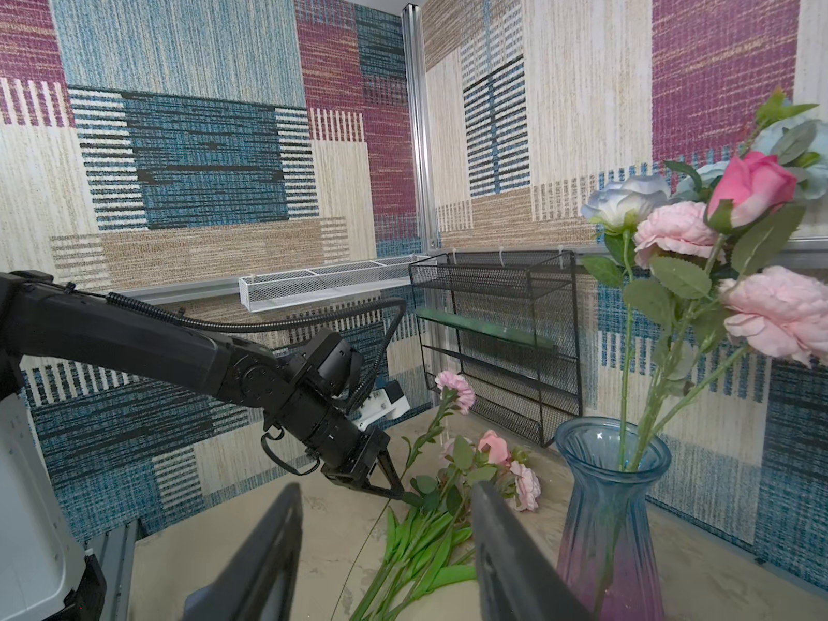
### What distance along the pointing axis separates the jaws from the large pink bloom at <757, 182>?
9 inches.

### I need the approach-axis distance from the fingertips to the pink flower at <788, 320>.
7 inches.

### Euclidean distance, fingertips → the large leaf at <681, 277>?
14 inches.

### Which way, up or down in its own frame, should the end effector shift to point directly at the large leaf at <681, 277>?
Down.

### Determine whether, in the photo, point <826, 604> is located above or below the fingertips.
Below.

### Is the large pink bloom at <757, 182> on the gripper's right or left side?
Right.

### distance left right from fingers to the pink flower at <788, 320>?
Right by 12 inches.

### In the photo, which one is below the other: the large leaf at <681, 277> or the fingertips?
The fingertips.

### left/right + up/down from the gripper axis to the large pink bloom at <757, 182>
Right by 11 inches, up by 2 inches.

